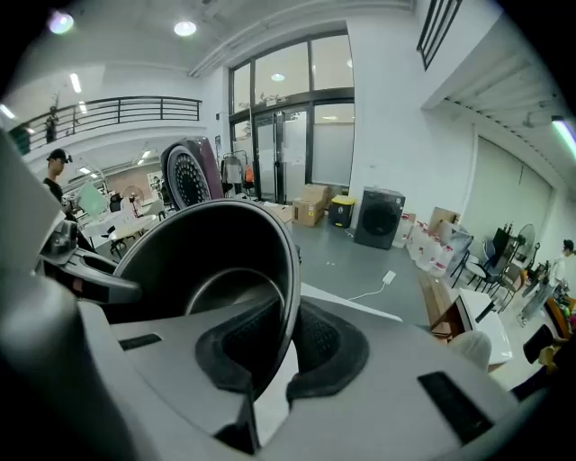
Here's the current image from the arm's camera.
Question: Please tell me whether the spot at pixel (308, 203) or the pot at pixel (216, 261) is farther from the camera.
Answer: The spot at pixel (308, 203)

Question: How far back from the lens is the spot at pixel (364, 127)?
Answer: 187 cm

Question: Depth to the spot at pixel (193, 202), please.
Answer: 34 cm

Question: which one closer to camera, the spot at pixel (388, 207) or the spot at pixel (297, 178)?
Answer: The spot at pixel (388, 207)

